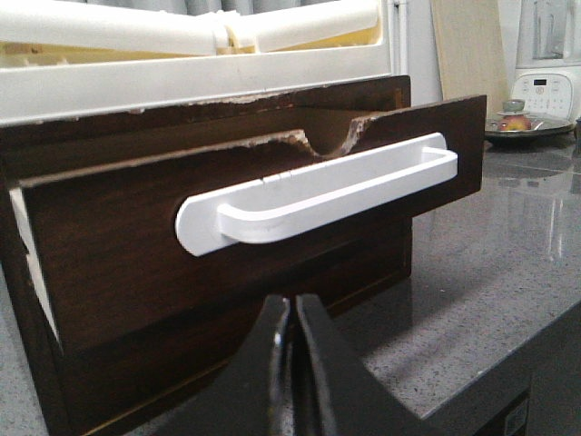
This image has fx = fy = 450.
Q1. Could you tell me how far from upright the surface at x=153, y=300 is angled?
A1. approx. 2°

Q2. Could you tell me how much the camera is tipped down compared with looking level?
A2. approx. 18°

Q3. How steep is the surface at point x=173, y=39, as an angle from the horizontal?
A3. approx. 84°

